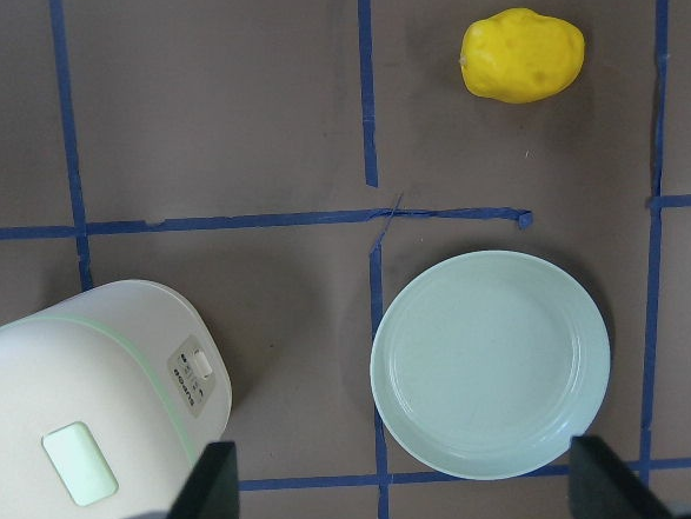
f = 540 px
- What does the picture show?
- A robot gripper's view of a brown surface marked with blue tape, holding a pale round plate, a lumpy yellow object and a white rounded appliance.
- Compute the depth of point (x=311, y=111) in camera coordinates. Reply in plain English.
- Close to 0.439 meters.
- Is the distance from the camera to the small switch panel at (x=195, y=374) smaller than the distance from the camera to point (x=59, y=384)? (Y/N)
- N
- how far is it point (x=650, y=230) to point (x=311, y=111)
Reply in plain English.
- Estimated: 0.300 meters.
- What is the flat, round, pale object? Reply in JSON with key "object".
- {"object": "plate"}
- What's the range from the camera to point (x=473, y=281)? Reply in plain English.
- About 0.448 meters.
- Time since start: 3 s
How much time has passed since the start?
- 3 seconds
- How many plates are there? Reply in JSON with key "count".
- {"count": 1}
